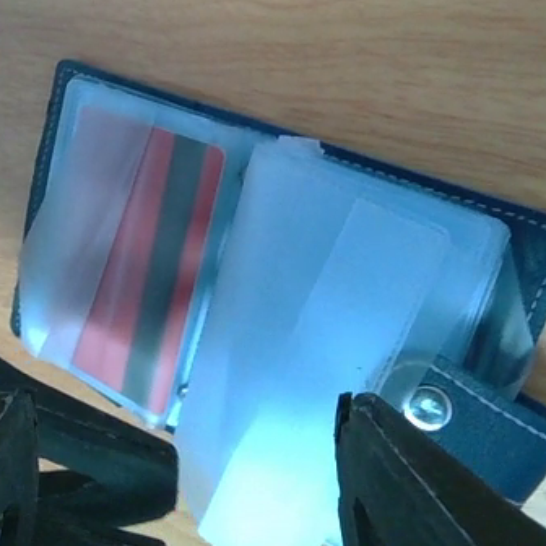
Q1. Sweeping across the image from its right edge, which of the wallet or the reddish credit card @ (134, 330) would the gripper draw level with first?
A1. The wallet

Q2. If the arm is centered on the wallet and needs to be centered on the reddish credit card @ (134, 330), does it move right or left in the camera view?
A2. Left

